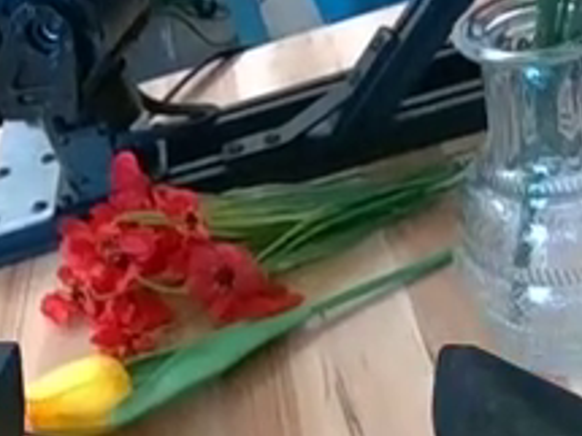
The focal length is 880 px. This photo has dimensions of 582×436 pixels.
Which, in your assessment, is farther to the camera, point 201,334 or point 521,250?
point 201,334

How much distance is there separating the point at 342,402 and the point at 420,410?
3.1 centimetres

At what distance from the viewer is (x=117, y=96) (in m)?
0.468

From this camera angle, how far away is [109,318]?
39.6 cm

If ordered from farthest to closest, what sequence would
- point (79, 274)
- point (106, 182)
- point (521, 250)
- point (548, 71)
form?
point (106, 182) → point (79, 274) → point (521, 250) → point (548, 71)

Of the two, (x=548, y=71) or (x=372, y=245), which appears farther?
(x=372, y=245)

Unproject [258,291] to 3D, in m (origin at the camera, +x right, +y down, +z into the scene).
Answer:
(-0.016, 0.033, 0.399)

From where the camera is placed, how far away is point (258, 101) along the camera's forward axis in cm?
53.0

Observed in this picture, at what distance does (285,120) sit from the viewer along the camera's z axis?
524 millimetres

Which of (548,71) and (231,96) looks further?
(231,96)

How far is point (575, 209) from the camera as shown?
1.005 feet

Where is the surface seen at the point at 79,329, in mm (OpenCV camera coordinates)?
(-105, 55, 425)

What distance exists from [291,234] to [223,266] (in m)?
0.043

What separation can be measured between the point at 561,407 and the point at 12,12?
0.380 m

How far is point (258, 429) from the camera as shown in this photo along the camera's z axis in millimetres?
348

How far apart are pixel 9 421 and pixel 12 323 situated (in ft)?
1.211

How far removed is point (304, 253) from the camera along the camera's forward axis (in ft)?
1.382

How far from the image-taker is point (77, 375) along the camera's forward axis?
0.355 metres

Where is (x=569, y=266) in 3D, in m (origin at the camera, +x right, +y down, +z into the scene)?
(0.093, 0.017, 0.313)

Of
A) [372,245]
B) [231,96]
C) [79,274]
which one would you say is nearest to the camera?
[79,274]

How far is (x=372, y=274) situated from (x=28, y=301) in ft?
0.596

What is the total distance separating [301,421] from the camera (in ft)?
1.140

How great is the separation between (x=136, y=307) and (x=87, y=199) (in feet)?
0.344
